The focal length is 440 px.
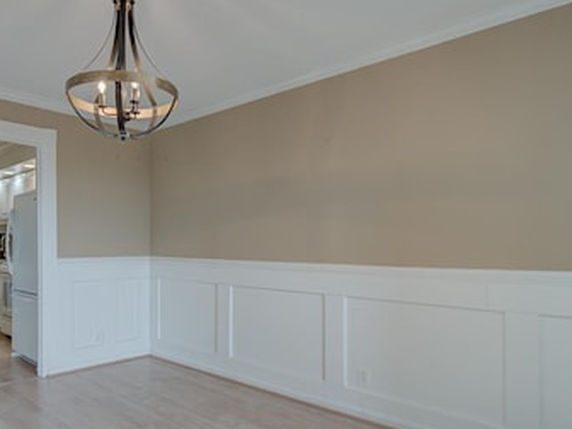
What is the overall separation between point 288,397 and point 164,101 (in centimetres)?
289

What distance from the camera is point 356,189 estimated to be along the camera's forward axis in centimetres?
348

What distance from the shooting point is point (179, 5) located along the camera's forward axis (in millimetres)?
2567

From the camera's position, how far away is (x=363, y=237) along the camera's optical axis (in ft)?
11.3

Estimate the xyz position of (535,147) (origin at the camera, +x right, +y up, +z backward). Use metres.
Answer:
(1.36, 0.36, -2.89)

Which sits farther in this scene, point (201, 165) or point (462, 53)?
point (201, 165)

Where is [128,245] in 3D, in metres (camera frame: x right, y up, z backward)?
(-1.77, -0.35, -4.65)

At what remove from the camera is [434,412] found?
3.07m

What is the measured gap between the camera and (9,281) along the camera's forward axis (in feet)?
17.0

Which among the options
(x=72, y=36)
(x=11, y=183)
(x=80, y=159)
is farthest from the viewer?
(x=11, y=183)

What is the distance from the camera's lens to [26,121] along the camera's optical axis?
3.79 meters

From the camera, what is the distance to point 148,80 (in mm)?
1844

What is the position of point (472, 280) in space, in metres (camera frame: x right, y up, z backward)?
(1.11, -0.42, -3.01)

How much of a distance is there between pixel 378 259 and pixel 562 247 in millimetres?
1027

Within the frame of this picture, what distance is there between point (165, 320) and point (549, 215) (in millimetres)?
3495

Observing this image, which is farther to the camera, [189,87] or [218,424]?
[189,87]

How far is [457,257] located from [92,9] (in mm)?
2704

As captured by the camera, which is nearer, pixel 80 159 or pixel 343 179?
pixel 343 179

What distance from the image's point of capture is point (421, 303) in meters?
3.18

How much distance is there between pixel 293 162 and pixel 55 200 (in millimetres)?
2294

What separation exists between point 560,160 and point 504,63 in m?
0.66

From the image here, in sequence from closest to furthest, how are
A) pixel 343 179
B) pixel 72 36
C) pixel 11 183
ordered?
pixel 72 36, pixel 343 179, pixel 11 183

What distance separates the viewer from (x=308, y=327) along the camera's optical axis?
365 centimetres
